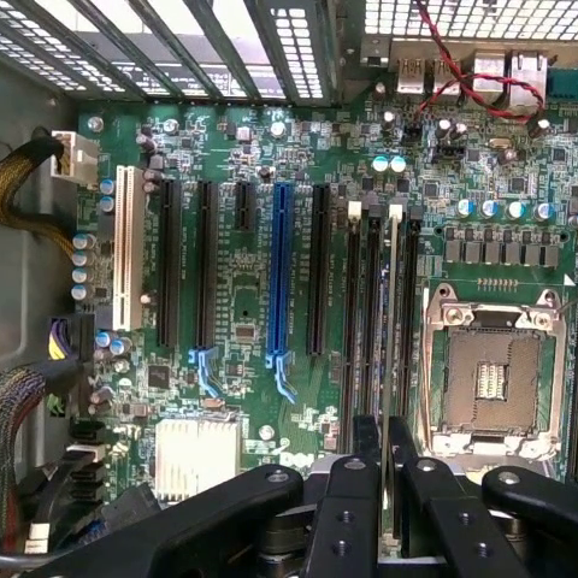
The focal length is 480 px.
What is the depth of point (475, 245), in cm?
24.8
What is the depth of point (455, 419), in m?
0.256
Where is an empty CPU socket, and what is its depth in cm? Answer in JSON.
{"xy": [493, 375], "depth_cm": 25.5}
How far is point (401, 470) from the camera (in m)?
0.114
